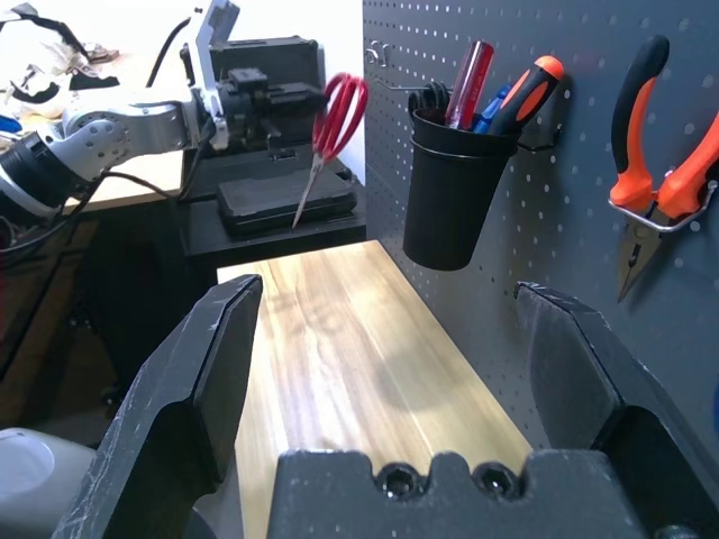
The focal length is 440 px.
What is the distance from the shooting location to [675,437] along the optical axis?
70mm

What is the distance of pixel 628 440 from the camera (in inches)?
3.13

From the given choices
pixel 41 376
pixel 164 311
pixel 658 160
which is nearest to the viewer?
pixel 658 160

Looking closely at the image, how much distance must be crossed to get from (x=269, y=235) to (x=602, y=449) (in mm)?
1011

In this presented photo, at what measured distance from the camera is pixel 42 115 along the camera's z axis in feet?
4.149

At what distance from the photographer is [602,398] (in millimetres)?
82

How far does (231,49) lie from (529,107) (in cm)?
147.0

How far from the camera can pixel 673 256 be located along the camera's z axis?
0.262 metres

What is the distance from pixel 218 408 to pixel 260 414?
1.415ft

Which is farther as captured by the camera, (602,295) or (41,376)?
(41,376)

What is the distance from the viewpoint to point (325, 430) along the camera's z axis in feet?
1.554

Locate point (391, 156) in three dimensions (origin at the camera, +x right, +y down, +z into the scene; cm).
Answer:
(6.3, -17.4, 68.0)

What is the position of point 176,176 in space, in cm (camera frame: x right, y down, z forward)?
(-30.8, -16.6, 78.8)

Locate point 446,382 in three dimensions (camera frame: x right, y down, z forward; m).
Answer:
(0.114, 0.133, 0.528)

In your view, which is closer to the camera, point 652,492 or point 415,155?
point 652,492

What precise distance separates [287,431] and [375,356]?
0.151m

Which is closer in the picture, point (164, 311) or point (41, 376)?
point (164, 311)

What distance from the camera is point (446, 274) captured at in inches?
22.38

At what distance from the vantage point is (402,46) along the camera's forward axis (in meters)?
0.564

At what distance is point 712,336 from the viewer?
0.248 m

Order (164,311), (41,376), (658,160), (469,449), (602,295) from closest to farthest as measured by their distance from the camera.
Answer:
(658,160) < (602,295) < (469,449) < (164,311) < (41,376)

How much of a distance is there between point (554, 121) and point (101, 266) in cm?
90.7

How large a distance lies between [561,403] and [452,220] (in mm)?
257
